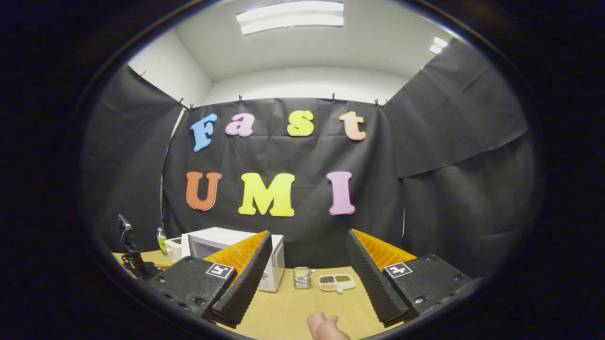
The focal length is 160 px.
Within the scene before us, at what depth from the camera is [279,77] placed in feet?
5.16

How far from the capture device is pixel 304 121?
3.445 ft

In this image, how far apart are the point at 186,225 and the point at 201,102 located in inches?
75.32

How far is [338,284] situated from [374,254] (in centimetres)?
62.9

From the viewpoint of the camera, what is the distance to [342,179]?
2.997 feet

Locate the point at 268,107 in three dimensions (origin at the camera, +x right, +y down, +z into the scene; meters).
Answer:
(-0.275, -0.583, 1.062)

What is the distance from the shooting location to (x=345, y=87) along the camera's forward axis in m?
1.51

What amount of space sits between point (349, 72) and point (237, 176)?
6.742 feet

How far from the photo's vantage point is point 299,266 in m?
0.78

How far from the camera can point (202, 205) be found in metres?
0.83

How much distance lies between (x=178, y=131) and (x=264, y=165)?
0.91 m

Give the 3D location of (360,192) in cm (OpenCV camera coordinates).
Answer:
(36.8, 14.0, 92.0)

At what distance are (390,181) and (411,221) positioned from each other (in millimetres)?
351

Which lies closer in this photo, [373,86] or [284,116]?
[284,116]

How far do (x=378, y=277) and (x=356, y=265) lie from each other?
4.8cm

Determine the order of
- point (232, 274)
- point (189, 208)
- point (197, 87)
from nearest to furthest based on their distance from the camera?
point (232, 274)
point (189, 208)
point (197, 87)

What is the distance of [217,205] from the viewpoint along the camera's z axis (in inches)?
33.49

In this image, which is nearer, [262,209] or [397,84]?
[262,209]

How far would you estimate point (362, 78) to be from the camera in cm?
157.9

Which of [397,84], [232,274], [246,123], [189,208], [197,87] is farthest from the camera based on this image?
[397,84]

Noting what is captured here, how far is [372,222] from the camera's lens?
0.87m

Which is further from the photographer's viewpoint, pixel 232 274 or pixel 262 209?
pixel 262 209

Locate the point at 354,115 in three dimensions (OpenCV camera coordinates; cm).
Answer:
(40.5, -51.9, 107.5)
